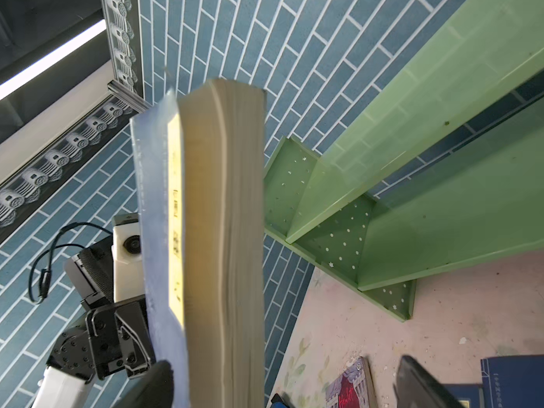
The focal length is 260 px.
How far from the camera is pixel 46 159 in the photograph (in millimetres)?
816

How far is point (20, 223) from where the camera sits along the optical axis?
2.404 ft

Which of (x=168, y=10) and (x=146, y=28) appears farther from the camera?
(x=146, y=28)

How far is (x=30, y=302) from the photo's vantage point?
677 mm

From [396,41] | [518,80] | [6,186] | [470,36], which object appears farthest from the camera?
[6,186]

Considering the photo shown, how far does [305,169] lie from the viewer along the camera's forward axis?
1.687 feet

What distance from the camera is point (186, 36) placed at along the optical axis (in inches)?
28.48

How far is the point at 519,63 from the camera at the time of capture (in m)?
0.159

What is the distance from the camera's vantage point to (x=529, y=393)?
263 mm

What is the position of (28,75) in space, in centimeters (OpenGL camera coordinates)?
(-167.0, 82.0, -192.5)

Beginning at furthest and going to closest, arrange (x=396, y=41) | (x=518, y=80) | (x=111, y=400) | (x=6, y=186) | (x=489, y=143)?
1. (x=6, y=186)
2. (x=111, y=400)
3. (x=396, y=41)
4. (x=489, y=143)
5. (x=518, y=80)

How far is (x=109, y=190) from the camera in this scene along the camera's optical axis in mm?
851

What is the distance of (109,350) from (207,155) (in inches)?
9.50

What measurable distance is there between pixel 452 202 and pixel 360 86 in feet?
1.191

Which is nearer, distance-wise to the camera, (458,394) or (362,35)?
(458,394)

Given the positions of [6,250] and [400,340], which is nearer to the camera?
[400,340]

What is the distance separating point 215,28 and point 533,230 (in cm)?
71.3

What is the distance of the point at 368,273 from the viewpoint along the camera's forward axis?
0.438m

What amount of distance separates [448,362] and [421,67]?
14.76 inches

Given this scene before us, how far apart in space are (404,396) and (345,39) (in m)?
0.618

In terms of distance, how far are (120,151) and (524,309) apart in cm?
105.8

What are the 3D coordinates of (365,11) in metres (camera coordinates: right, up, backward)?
(0.177, 0.336, -0.512)

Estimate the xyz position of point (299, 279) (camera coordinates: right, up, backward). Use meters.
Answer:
(0.107, -0.272, -0.980)
